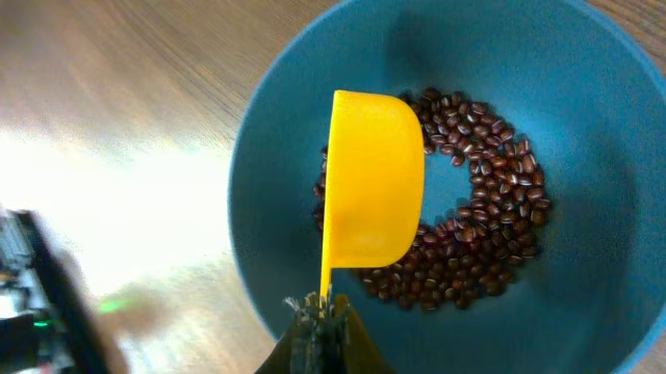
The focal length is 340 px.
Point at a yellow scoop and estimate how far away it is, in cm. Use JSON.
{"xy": [376, 160], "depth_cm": 10.1}
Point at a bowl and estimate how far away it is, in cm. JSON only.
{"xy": [537, 56], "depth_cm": 12.9}
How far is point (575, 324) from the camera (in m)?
0.123
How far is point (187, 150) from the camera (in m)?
0.336
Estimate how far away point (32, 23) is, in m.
0.524
